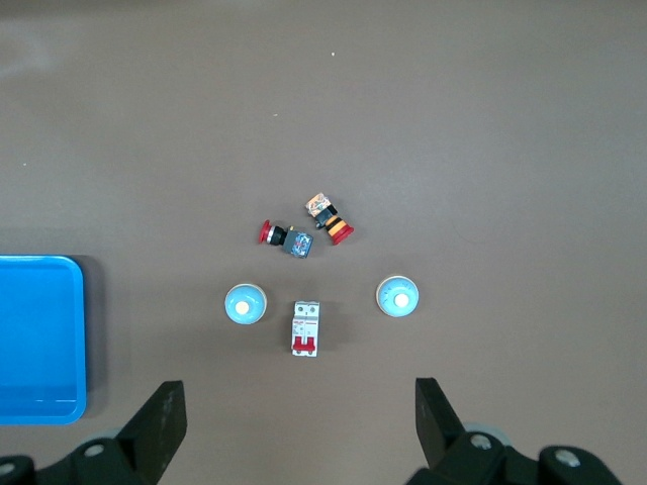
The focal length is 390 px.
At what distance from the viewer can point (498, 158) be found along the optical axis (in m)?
0.60

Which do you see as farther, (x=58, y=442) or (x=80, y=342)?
(x=58, y=442)

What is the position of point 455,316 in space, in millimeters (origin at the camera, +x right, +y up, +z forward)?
(203, -114, 612)

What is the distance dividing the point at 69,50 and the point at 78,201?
0.23 metres

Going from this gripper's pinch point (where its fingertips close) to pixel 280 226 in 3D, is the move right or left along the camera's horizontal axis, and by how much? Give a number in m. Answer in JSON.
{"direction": "left", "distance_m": 0.060}

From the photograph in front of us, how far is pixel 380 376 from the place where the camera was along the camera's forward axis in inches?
24.35

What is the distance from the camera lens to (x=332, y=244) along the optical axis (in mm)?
610

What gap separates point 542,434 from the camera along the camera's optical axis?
618 mm

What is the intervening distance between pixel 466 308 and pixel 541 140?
0.28 metres

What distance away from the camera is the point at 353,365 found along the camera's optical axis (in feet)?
2.03

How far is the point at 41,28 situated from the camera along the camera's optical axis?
0.60m

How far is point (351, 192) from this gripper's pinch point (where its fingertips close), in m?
0.47

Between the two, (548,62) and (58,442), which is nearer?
(548,62)

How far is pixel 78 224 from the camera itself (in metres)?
0.62

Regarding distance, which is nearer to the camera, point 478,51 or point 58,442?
point 478,51

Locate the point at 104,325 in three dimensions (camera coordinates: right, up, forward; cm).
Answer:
(-35.5, -13.1, 62.3)

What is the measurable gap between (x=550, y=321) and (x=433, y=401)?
579mm

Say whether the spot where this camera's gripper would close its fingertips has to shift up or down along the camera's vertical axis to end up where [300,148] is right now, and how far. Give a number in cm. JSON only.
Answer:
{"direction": "up", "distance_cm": 20.8}

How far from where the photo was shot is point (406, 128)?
599 mm

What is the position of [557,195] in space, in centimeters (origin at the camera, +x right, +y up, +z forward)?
(35.7, 7.5, 59.9)

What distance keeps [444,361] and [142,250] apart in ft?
1.67

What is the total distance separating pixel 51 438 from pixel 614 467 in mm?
908

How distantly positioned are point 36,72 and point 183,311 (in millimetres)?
439

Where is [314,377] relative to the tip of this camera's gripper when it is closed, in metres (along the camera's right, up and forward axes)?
(-0.007, -0.152, 0.457)

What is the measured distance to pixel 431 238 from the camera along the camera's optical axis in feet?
1.99
